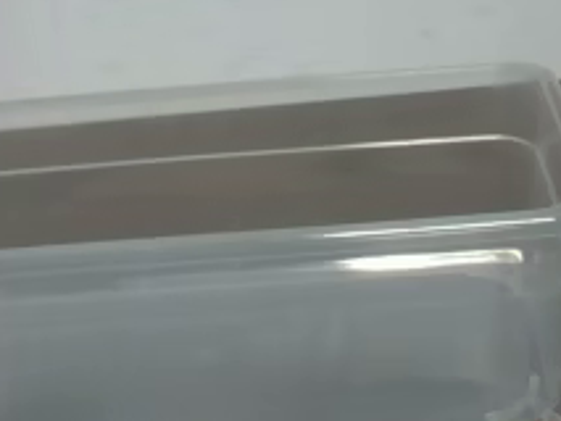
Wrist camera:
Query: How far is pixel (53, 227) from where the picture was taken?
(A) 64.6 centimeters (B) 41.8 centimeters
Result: (B)
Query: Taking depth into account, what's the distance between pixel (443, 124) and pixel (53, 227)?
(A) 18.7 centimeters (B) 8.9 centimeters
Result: (A)
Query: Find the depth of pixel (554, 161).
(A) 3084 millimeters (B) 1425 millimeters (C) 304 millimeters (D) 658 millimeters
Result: (C)
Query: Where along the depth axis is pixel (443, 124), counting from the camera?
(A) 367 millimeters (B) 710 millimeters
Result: (A)
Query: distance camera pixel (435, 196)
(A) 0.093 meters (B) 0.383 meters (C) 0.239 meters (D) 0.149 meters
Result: (B)
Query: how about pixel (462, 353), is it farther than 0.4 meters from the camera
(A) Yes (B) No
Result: (B)
